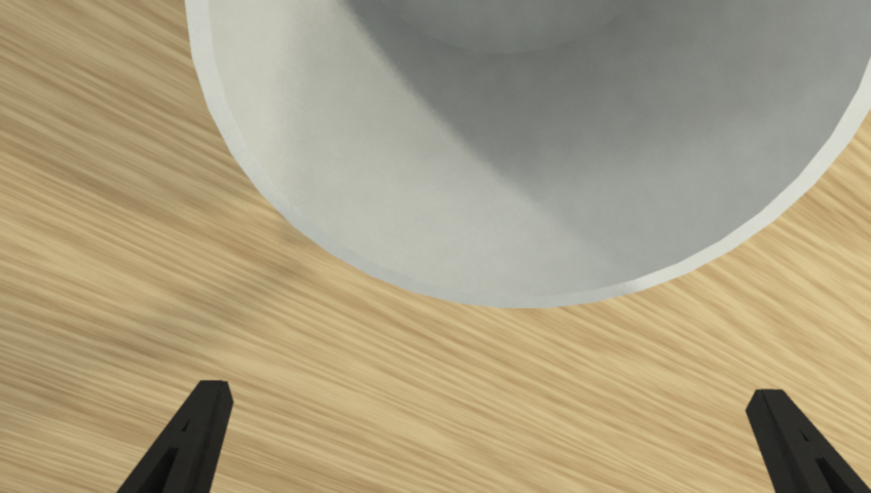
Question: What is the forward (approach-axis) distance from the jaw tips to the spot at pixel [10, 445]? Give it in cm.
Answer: ~11.2 centimetres

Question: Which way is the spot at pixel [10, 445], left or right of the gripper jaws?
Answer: left

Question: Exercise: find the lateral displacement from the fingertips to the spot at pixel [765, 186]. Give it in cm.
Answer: 4.1 centimetres to the right

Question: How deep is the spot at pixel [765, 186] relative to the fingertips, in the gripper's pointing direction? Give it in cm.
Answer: ~1.2 centimetres

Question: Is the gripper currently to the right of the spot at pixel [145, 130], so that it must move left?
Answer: yep

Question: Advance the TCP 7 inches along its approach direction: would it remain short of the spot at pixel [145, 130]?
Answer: nope

